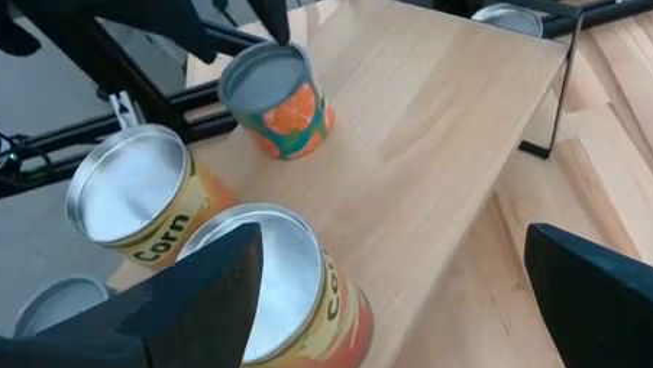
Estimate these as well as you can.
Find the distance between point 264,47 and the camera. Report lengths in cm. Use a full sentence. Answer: The z-distance from the camera to point 264,47 is 31.7 cm.
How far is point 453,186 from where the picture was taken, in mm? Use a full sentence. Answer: In this image, the depth of point 453,186 is roughly 294 mm.
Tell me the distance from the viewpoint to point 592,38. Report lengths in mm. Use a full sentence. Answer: From the viewpoint of this photo, point 592,38 is 491 mm away.
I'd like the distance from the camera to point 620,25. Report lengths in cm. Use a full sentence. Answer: In camera coordinates, point 620,25 has a depth of 48.8 cm.
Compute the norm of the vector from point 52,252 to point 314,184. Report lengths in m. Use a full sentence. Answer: The direct distance between point 52,252 and point 314,184 works out to 1.615 m.
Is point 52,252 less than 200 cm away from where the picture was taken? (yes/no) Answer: Yes
